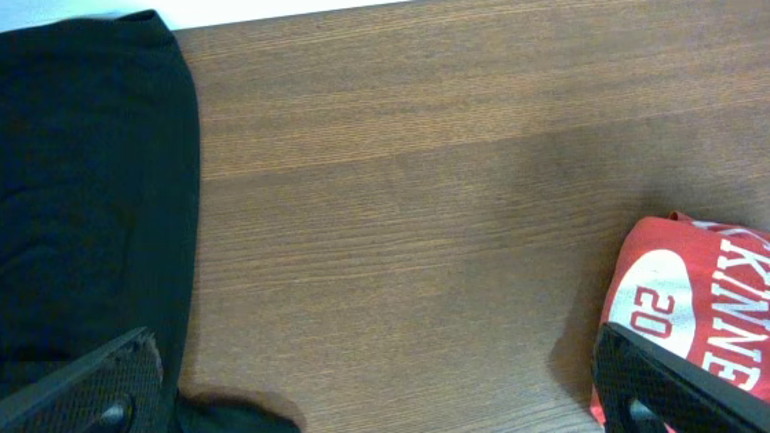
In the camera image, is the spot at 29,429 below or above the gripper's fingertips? below
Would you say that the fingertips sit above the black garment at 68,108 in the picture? no
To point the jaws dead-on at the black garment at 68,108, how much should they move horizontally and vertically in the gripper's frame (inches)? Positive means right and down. [-11.0, 1.4]
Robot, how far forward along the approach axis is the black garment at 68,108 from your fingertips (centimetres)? 31.7
